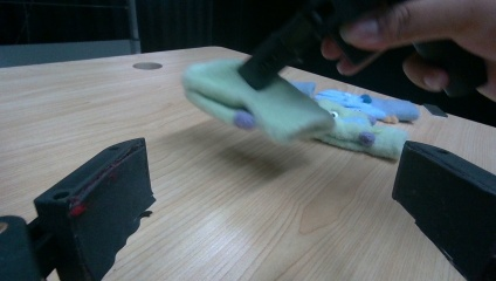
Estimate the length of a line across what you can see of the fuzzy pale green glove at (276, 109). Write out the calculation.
Physical span ≈ 11.9 cm
Edge pixels: (184, 71), (328, 131)
Apparent span = √((328 − 184)² + (131 − 71)²) = 156 px
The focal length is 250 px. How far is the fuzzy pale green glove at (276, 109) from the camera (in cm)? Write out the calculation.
Depth = focal length × physical span ÷ apparent span = 250 × 11.9 ÷ 156 = 19.1 cm
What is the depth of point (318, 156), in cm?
25.0
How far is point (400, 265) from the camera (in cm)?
15.3
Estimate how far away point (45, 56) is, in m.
1.215
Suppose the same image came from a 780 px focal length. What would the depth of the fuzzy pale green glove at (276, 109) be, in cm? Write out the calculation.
Depth = focal length × physical span ÷ apparent span = 780 × 11.9 ÷ 156 = 59.5 cm
